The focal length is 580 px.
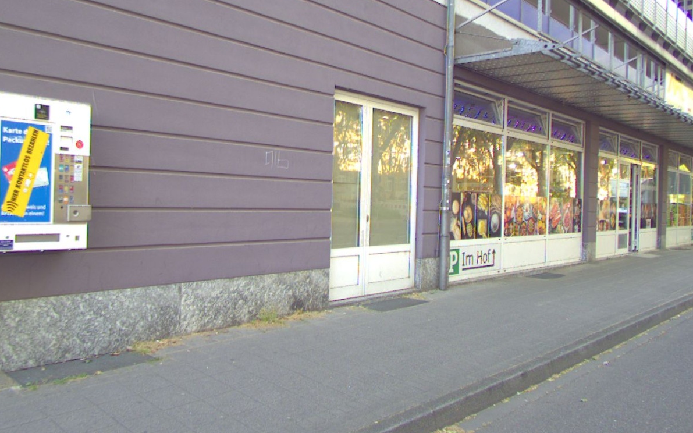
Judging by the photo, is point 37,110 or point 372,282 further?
point 372,282

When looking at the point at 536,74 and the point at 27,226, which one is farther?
the point at 536,74

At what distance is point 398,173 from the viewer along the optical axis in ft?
25.8

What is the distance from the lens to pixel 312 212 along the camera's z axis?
6360mm

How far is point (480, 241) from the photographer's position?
9.71 meters

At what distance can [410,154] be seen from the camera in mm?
8083

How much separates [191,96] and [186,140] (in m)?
0.38

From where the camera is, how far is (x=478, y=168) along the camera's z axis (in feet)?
95.6

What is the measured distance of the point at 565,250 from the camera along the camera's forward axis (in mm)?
12450

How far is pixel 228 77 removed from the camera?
531 cm

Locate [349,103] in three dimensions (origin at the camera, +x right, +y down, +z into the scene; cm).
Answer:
(3, -132, 704)

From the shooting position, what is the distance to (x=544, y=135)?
11475 mm

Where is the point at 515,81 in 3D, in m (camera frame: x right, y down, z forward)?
(2.79, -2.18, 10.12)

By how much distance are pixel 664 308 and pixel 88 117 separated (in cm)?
762

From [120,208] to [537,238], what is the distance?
345 inches

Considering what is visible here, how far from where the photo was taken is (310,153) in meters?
6.25

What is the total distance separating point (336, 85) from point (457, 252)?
3556mm

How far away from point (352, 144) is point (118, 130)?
10.8 ft

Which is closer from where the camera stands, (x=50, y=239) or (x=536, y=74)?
(x=50, y=239)

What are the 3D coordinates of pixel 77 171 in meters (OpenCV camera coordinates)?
(-1.92, -0.31, 3.90)

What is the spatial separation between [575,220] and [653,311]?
516 cm

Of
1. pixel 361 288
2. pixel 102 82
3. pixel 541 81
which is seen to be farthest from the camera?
pixel 541 81

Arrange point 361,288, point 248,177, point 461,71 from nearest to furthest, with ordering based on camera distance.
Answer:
point 248,177
point 361,288
point 461,71
